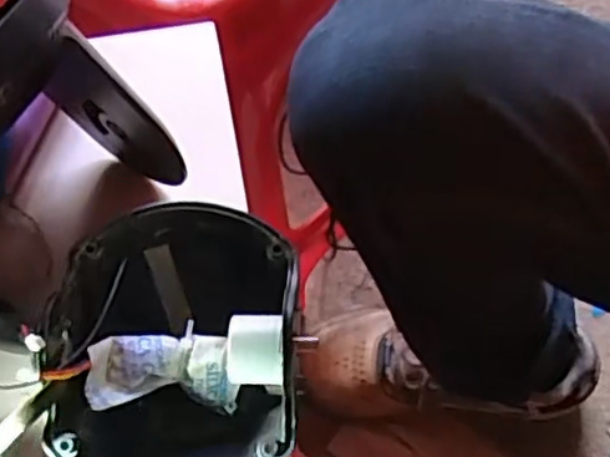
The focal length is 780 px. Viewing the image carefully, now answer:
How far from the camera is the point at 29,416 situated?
0.25m

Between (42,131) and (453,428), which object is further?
(453,428)

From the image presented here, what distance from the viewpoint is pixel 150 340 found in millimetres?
290

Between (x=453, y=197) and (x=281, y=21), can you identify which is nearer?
(x=453, y=197)

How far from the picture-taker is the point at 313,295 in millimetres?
810

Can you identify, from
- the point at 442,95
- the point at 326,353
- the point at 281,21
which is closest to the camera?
the point at 442,95

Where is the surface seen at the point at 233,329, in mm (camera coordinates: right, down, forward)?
(-25, 35, 274)

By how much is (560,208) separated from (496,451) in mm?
427

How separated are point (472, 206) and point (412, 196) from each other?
0.098 feet

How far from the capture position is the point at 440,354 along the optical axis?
23.58 inches

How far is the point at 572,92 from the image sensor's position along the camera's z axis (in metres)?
0.36

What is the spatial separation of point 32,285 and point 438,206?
0.19 m

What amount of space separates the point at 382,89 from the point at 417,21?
0.113 ft

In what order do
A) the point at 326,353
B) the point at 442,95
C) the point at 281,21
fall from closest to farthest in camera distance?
the point at 442,95 < the point at 281,21 < the point at 326,353

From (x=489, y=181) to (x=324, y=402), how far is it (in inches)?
16.83

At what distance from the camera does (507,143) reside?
362mm

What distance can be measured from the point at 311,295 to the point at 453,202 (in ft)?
1.46

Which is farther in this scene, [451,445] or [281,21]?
[451,445]

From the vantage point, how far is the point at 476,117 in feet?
1.16

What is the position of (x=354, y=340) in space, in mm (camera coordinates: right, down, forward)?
(47, 107, 741)

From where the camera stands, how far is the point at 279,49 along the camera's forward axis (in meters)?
0.48

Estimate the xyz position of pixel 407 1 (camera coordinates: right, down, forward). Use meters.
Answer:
(0.047, -0.103, 0.359)

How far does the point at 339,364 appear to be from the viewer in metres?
0.72
